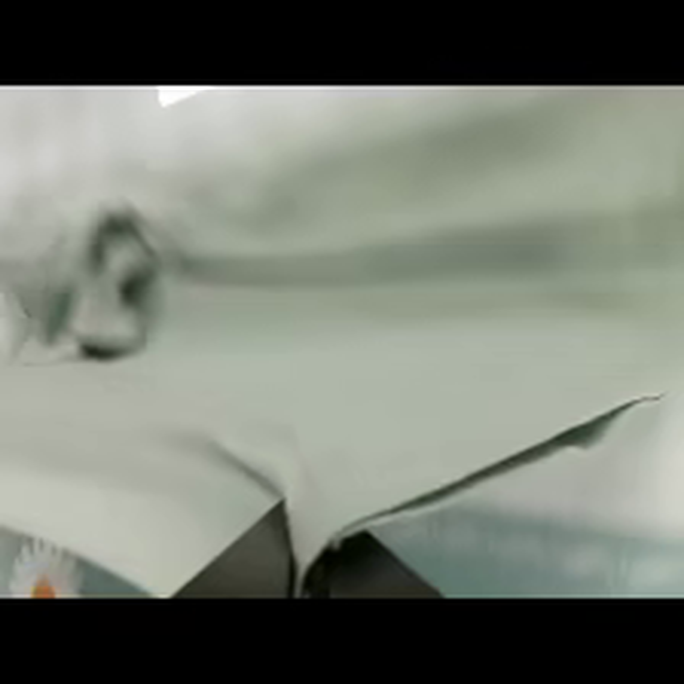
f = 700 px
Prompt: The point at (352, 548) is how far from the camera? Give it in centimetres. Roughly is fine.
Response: 16 cm

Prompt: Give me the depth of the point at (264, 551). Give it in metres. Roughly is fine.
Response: 0.15 m

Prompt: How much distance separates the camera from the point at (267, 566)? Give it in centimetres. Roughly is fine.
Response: 15 cm

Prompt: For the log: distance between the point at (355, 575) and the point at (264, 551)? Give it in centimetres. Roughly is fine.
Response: 2 cm

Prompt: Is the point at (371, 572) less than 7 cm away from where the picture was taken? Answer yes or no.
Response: No

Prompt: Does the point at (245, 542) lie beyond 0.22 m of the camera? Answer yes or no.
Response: No

